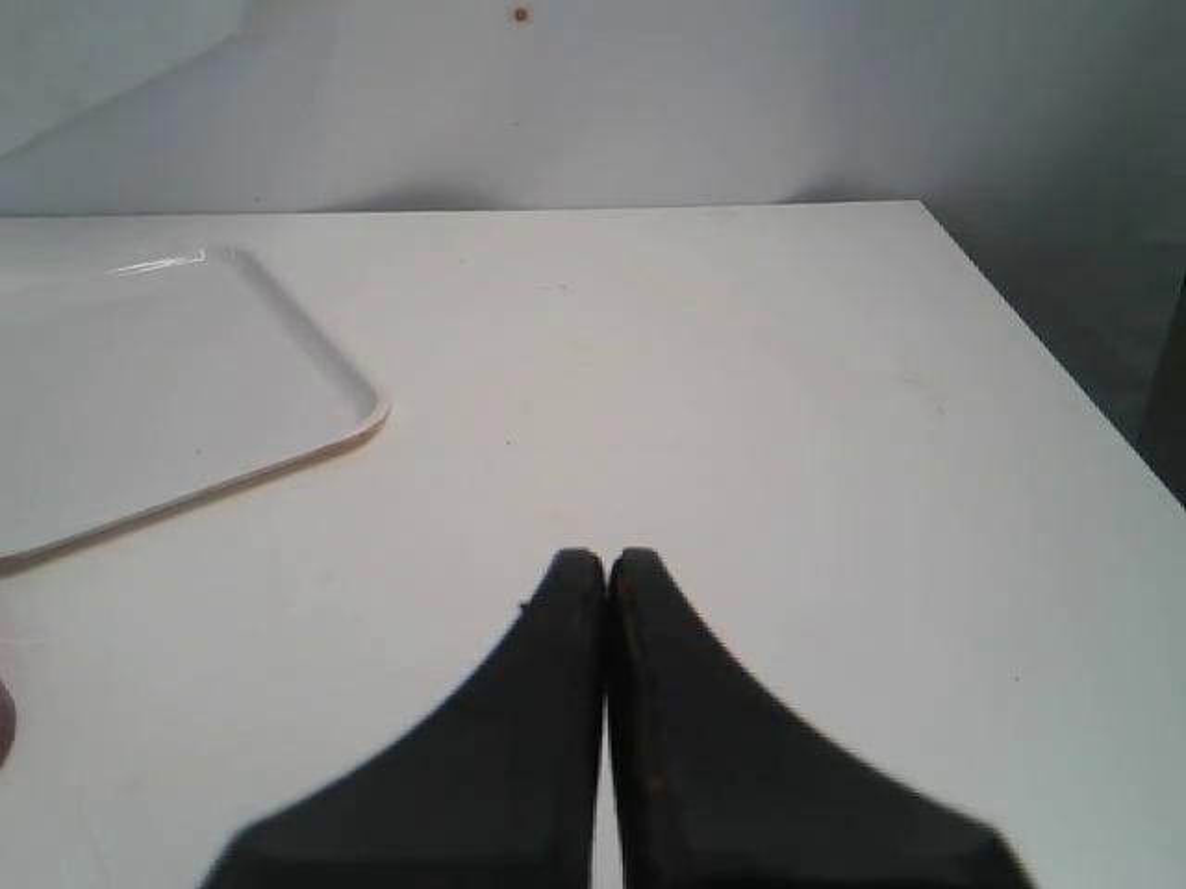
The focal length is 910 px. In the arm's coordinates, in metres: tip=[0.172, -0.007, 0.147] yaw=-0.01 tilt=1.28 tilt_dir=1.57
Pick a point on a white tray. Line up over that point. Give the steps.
White tray: pixel (169, 397)
Going straight down, the gripper lands: below the picture
Gap right in the picture ≈ -0.218 m
Gap up in the picture ≈ 0.307 m
Picture right, in the arm's axes = (cos(yaw), sin(yaw)) = (cos(-0.01), sin(-0.01)) = (1.000, -0.010)
Picture up, in the arm's axes = (-sin(yaw), cos(yaw)) = (0.010, 1.000)
Move = gap right × picture right + gap up × picture up = -0.218 × (1.000, -0.010) + 0.307 × (0.010, 1.000) = (-0.215, 0.309) m
New position = tip + move = (0.172, -0.007) + (-0.215, 0.309) = (-0.043, 0.302) m
Distance to move = √((-0.215)² + 0.309²) = 0.376 m
Already lined up (within 0.02 m)? 0.376 ≥ 0.02, so no
